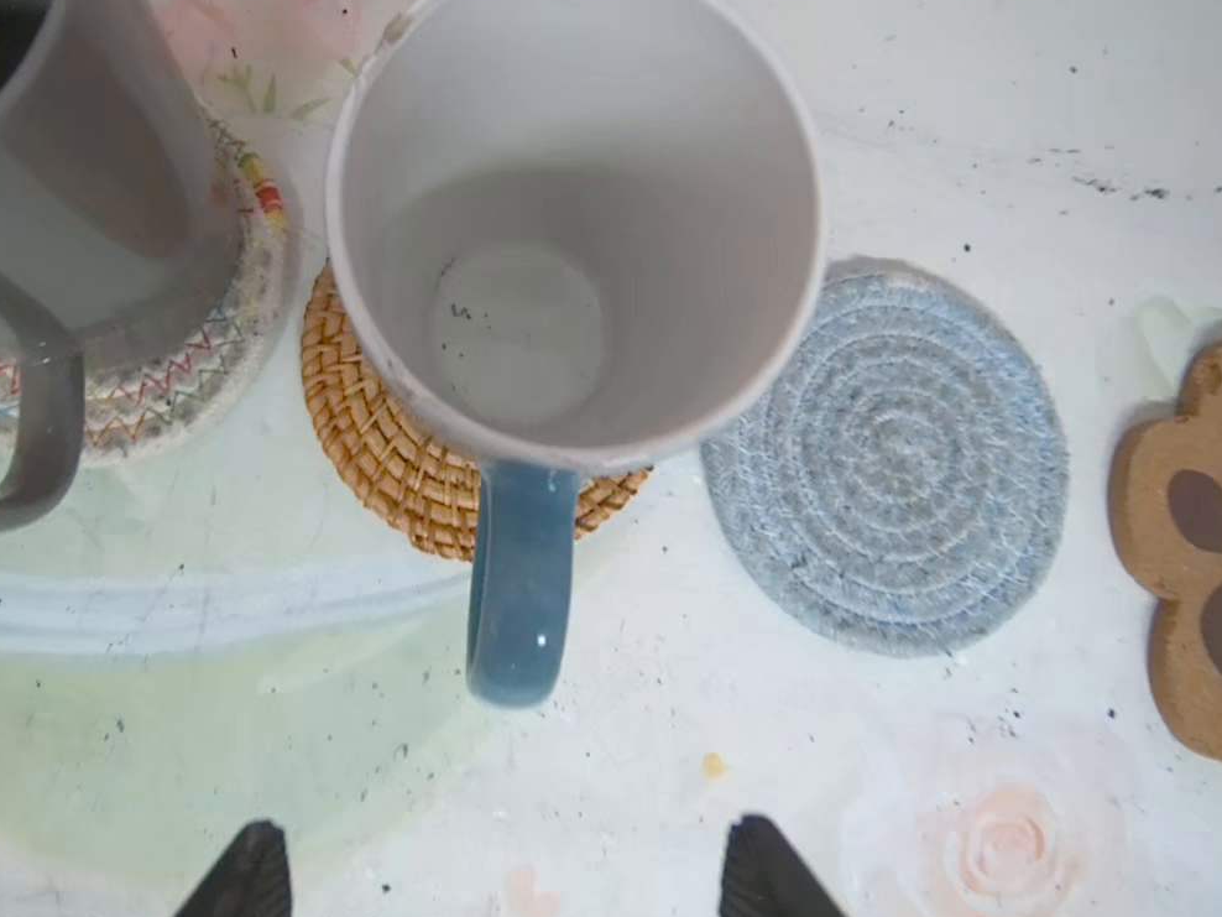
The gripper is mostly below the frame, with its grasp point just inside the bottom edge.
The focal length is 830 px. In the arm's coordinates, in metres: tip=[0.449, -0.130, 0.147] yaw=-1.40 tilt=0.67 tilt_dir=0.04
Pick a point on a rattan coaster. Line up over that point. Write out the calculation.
Rattan coaster: at (381, 454)
Going straight down, the gripper lands at: (455, 707)
Gap right in the picture ≈ -0.021 m
Gap up in the picture ≈ 0.062 m
Picture right, in the arm's axes = (cos(yaw), sin(yaw)) = (cos(-1.40), sin(-1.40)) = (0.170, -0.985)
Picture up, in the arm's axes = (-sin(yaw), cos(yaw)) = (0.985, 0.170)
Move = gap right × picture right + gap up × picture up = -0.021 × (0.170, -0.985) + 0.062 × (0.985, 0.170) = (0.057, 0.031) m
New position = tip + move = (0.449, -0.130) + (0.057, 0.031) = (0.506, -0.099) m
Length of the move = √(0.057² + 0.031²) = 0.065 m
Lined up already (within 0.02 m)? 0.065 ≥ 0.02, so no
